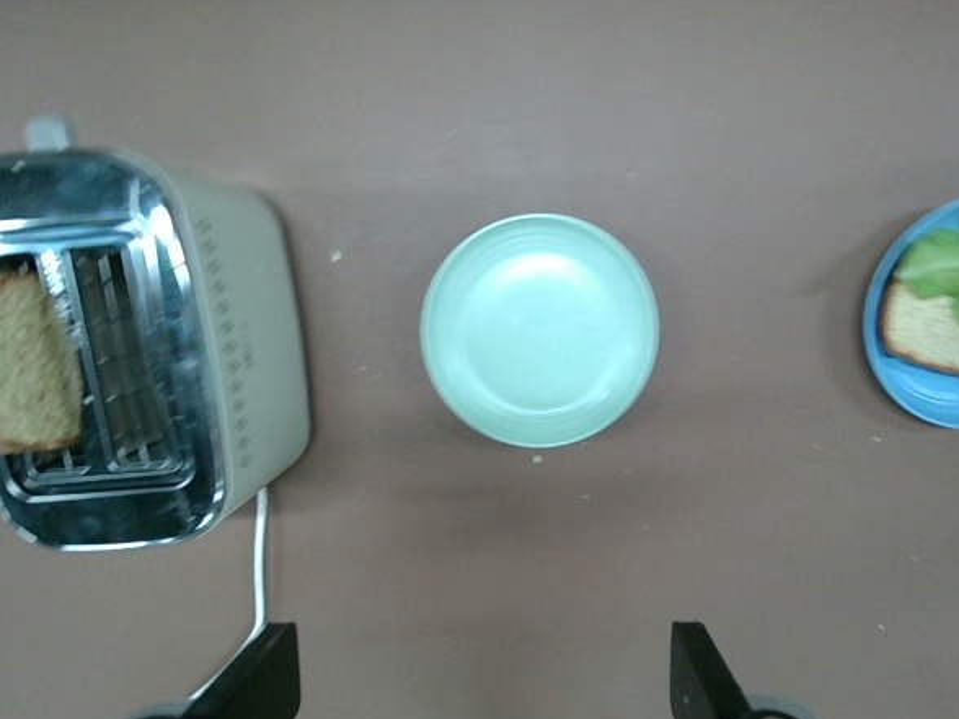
Prompt: To drag a selection box from the center of the slice at <41, 385> to the center of the toaster at <160, 266> in top-origin pixel coordinates, would the y displacement be negative or positive?
Response: negative

Prompt: With 12 o'clock as straight ahead, which is closer to the direction of the toaster at <160, 266> for a viewer at the camera looking where it looks: 9 o'clock or 3 o'clock?
Response: 9 o'clock

Prompt: To close the horizontal gap between the slice at <41, 385> and the gripper by moving only the gripper, should it be shifted right or left?
Response: left

